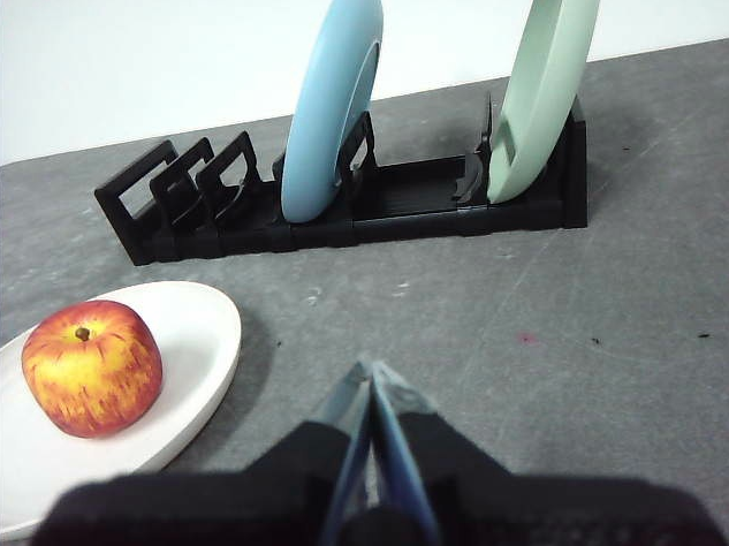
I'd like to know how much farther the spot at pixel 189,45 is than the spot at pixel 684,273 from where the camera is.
Approximately 0.458 metres.
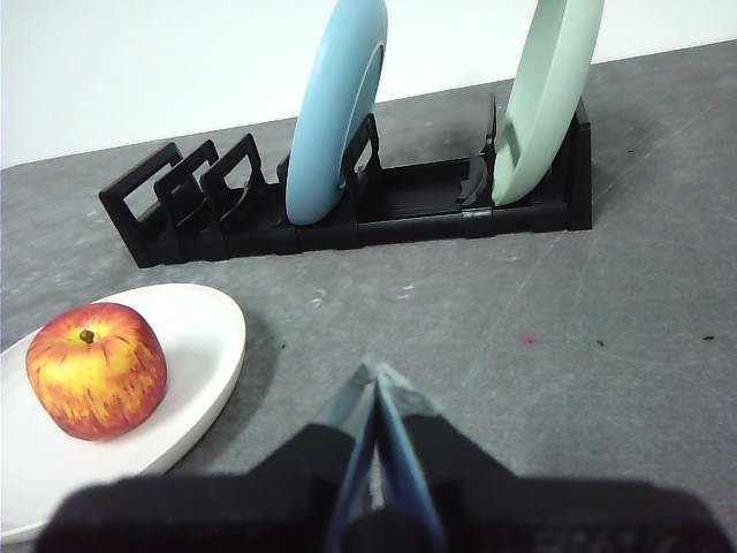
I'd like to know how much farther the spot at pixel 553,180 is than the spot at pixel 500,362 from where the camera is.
Approximately 0.097 metres.
